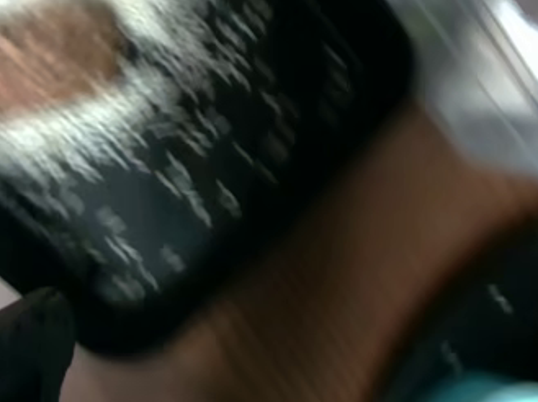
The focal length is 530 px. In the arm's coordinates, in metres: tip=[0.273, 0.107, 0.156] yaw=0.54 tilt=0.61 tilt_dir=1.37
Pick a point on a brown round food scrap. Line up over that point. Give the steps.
Brown round food scrap: at (46, 49)
Spot straight below the gripper: (166, 190)
Gap right in the image ≈ -0.050 m
Gap up in the image ≈ 0.061 m
Image right, in the arm's axes = (cos(yaw), sin(yaw)) = (cos(0.54), sin(0.54)) = (0.858, 0.514)
Image up, in the arm's axes = (-sin(yaw), cos(yaw)) = (-0.514, 0.858)
Move = gap right × image right + gap up × image up = -0.050 × (0.858, 0.514) + 0.061 × (-0.514, 0.858) = (-0.074, 0.027) m
Target = tip + move = (0.273, 0.107) + (-0.074, 0.027) = (0.199, 0.134) m
Distance to move = √((-0.074)² + 0.027²) = 0.079 m
Already lined up (within 0.02 m)? 0.079 ≥ 0.02, so no
